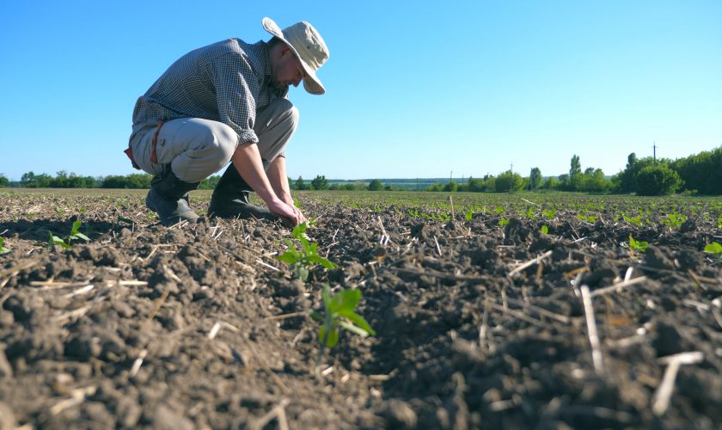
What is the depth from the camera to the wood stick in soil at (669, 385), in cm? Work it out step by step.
Edge pixels: (699, 351), (655, 414)
Physical size across the line of sight: about 18.0 cm
Size in pixels = sqrt((699 - 655)^2 + (414 - 351)^2) = 77 px
Focal length: about 430 px
Depth = focal length * physical size / size in pixels = 430 * 18.0 / 77 = 100.5 cm
